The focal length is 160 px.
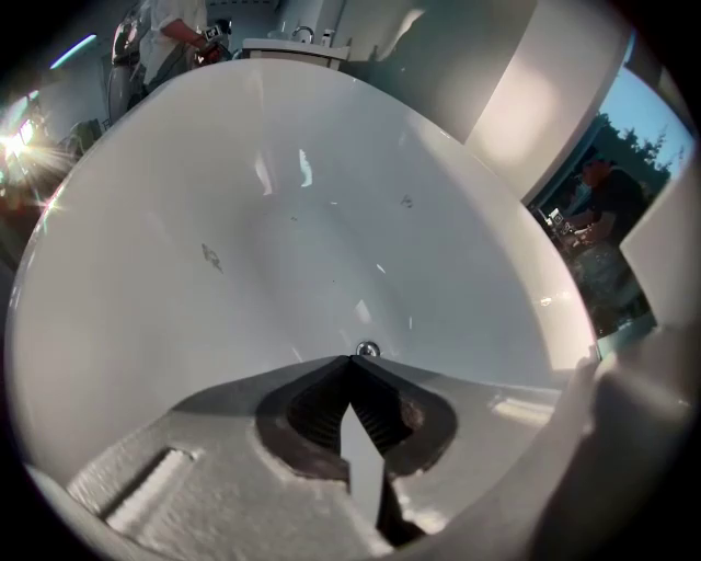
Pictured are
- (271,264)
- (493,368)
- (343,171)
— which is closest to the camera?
(493,368)

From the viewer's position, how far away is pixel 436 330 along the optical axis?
42.3cm

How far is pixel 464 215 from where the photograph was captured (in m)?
0.34

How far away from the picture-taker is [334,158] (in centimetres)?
58.7

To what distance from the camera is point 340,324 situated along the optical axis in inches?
17.91

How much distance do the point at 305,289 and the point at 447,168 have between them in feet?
1.68

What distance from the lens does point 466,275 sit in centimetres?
37.0

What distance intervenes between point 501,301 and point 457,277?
12.4 cm

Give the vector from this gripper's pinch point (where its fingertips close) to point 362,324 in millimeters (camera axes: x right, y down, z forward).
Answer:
(27, 84, 356)

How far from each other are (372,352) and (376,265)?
10.89 inches

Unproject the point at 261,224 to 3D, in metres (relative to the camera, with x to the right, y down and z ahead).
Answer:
(-0.333, -0.201, 0.562)

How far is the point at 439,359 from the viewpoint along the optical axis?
39.9cm

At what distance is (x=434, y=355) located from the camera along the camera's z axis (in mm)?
412

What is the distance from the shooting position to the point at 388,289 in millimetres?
519

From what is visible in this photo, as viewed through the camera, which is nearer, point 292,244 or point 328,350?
point 328,350

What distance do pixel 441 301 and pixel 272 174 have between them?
0.76 metres

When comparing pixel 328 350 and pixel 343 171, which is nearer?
pixel 328 350

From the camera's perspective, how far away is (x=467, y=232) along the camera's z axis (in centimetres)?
34.7

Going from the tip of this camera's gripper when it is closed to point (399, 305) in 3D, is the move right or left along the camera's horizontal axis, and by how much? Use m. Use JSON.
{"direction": "right", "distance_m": 0.145}

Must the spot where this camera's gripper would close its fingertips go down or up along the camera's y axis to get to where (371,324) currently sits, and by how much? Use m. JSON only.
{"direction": "down", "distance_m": 0.086}

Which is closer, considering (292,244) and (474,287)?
(474,287)

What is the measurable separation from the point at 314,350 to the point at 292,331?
77 millimetres

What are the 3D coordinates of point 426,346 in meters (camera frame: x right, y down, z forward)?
(0.221, 0.200, 0.430)

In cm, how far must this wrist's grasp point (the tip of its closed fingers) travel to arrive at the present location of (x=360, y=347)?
35.6

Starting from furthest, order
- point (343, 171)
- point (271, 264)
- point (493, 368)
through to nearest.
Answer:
1. point (343, 171)
2. point (271, 264)
3. point (493, 368)

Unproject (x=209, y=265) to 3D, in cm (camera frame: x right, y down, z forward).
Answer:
(-25.3, -2.1, 24.5)

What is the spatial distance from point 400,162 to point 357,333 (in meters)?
0.53
